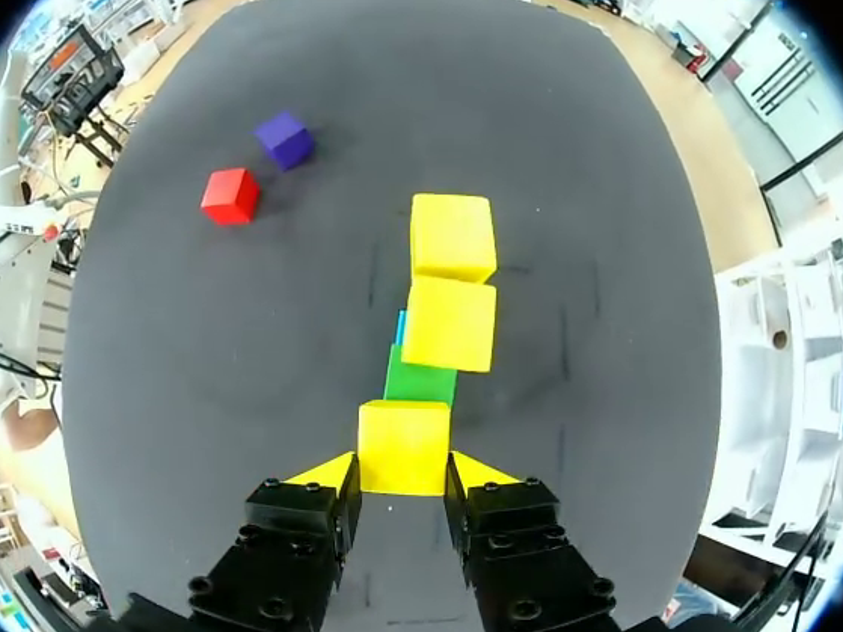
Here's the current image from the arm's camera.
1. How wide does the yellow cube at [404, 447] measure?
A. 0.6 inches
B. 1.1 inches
B. 1.1 inches
